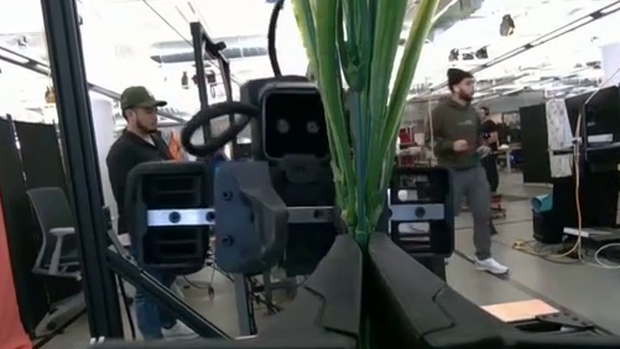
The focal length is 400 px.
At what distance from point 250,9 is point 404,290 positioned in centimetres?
490.7

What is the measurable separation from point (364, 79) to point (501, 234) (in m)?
4.855

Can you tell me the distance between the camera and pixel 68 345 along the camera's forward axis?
111.31 inches

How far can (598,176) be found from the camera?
3.457m

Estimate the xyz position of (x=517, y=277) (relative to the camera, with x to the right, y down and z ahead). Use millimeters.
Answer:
(1681, 836, 3164)

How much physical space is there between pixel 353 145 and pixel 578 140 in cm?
410.7

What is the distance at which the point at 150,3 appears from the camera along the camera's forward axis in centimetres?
405.5

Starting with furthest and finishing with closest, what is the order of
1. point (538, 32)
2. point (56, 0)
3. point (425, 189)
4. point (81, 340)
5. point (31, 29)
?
point (538, 32) → point (31, 29) → point (81, 340) → point (56, 0) → point (425, 189)

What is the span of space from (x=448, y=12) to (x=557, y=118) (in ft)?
6.532

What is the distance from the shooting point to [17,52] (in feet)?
12.917

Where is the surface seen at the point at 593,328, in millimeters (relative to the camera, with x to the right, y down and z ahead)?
(442, 241, 604)

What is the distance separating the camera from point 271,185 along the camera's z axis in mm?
222

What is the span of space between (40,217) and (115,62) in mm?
2136

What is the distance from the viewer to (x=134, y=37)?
14.714 ft

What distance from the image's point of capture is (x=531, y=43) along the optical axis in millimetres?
4664

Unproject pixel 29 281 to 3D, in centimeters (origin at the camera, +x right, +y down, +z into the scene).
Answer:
(-220.4, 84.1, 309.7)

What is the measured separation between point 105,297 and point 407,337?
61.3 centimetres

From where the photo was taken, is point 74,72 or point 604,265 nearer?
point 74,72

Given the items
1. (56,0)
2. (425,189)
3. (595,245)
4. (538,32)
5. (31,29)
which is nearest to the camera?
(425,189)

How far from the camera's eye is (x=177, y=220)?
0.728 feet

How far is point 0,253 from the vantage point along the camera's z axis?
2827mm

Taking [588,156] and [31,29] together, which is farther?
[31,29]

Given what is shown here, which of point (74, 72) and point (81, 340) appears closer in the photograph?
point (74, 72)
